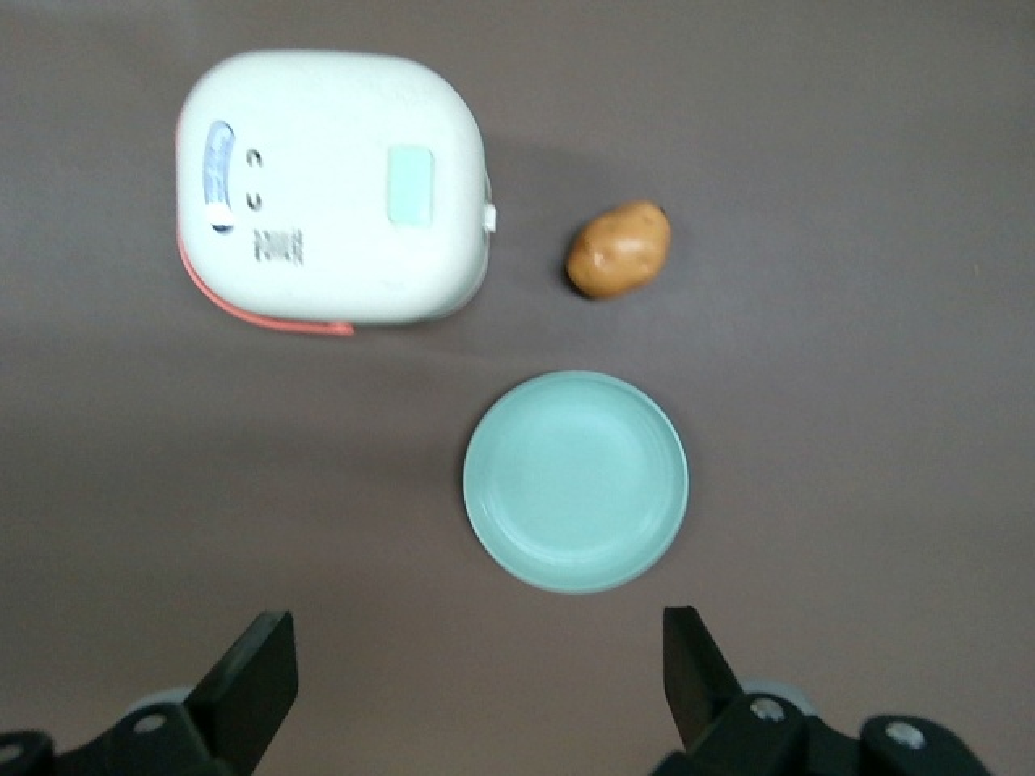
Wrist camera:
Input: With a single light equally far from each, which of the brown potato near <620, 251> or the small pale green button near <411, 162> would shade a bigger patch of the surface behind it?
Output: the brown potato
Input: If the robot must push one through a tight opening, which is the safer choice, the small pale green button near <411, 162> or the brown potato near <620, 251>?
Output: the small pale green button
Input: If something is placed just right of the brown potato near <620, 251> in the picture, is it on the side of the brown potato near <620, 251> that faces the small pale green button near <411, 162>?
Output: no
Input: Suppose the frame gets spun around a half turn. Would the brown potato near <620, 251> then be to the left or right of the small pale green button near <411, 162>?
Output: left
